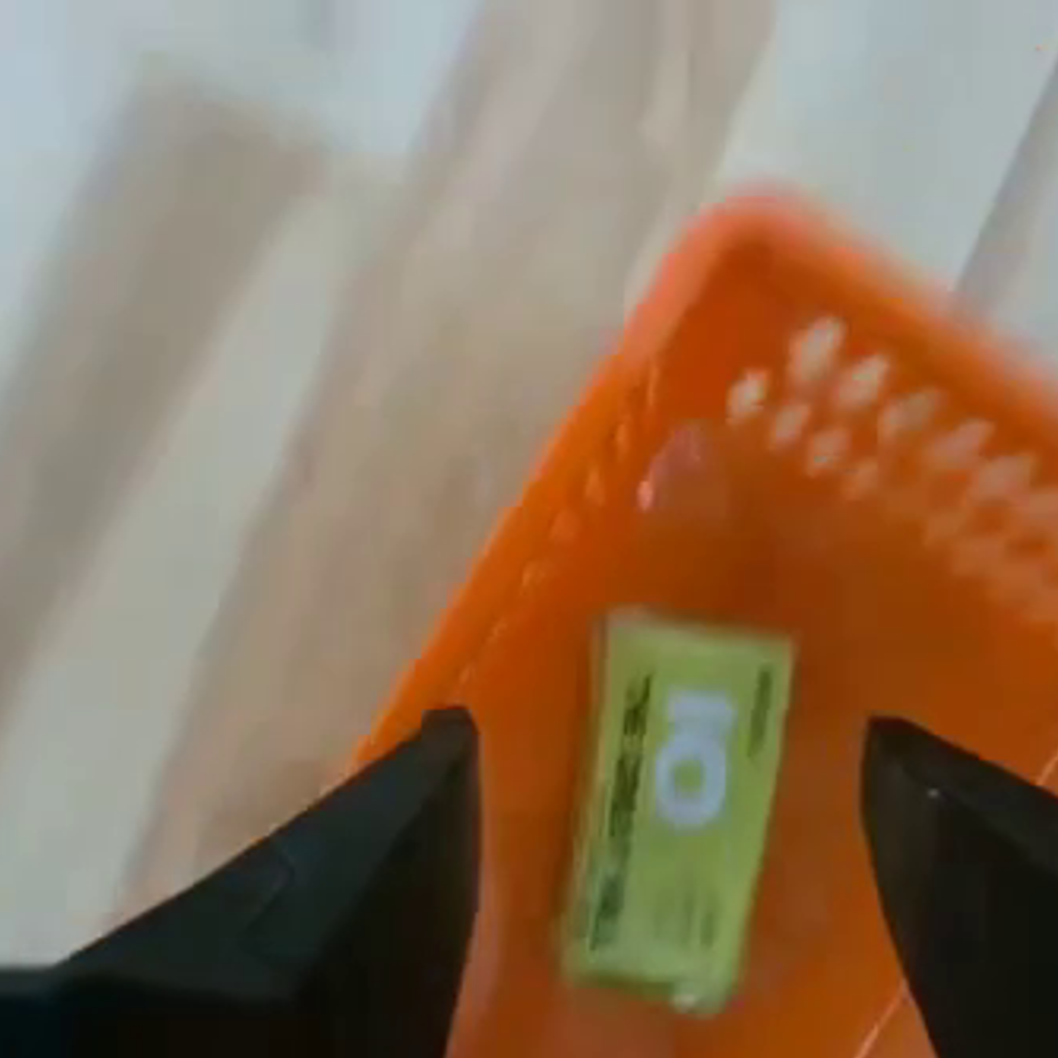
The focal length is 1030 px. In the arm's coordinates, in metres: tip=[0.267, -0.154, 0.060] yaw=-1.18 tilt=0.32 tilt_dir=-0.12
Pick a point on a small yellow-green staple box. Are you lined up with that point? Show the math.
Small yellow-green staple box: pixel (688, 679)
Going straight down, the gripper lands at: (592, 674)
Offset right in the image ≈ 0.008 m
Offset up in the image ≈ 0.004 m
Image right, in the arm's axes = (cos(yaw), sin(yaw)) = (cos(-1.18), sin(-1.18)) = (0.381, -0.925)
Image up, in the arm's axes = (-sin(yaw), cos(yaw)) = (0.925, 0.381)
Move = offset right × image right + offset up × image up = 0.008 × (0.381, -0.925) + 0.004 × (0.925, 0.381) = (0.007, -0.006) m
Target = tip + move = (0.267, -0.154) + (0.007, -0.006) = (0.274, -0.160) m
Distance to move = √(0.007² + (-0.006)²) = 0.009 m
Lined up (within 0.02 m)? 0.009 < 0.02, so yes
